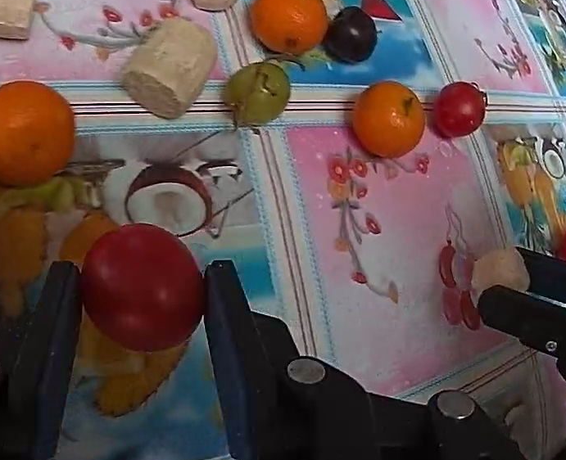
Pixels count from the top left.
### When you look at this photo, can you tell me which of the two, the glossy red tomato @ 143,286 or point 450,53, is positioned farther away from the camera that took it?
point 450,53

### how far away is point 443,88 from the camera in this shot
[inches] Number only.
10.3

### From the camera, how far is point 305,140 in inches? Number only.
8.8

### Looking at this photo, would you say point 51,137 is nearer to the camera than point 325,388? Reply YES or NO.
NO

